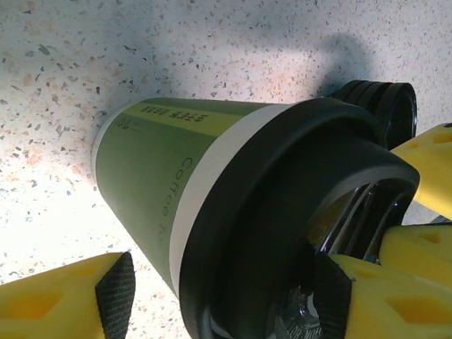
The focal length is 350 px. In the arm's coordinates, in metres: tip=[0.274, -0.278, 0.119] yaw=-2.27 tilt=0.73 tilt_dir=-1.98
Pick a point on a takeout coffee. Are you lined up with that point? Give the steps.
Takeout coffee: at (155, 170)
Going straight down, the gripper lands at: (223, 270)
Gap right in the picture ≈ -0.002 m
Gap up in the picture ≈ 0.019 m
Picture right, in the arm's axes = (cos(yaw), sin(yaw)) = (cos(-2.27), sin(-2.27)) = (-0.644, -0.765)
Picture up, in the arm's axes = (-sin(yaw), cos(yaw)) = (0.765, -0.644)
Move = gap right · picture right + gap up · picture up = -0.002 · (-0.644, -0.765) + 0.019 · (0.765, -0.644) = (0.016, -0.011) m
Target = tip + move = (0.274, -0.278) + (0.016, -0.011) = (0.290, -0.289) m
Length of the move = √(0.016² + (-0.011)²) = 0.019 m
Lined up (within 0.02 m)? 0.019 < 0.02, so yes
